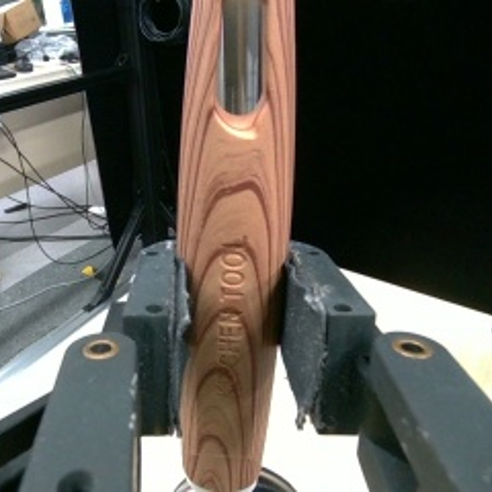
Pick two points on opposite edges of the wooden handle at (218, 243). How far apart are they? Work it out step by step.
Actual size ≈ 2.3 cm
Opposite edges: (178, 242), (287, 247)
Apparent size = √((287 − 178)² + (247 − 242)²) = 109 px
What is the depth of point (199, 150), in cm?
8.7
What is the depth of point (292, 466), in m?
0.417
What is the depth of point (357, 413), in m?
0.080
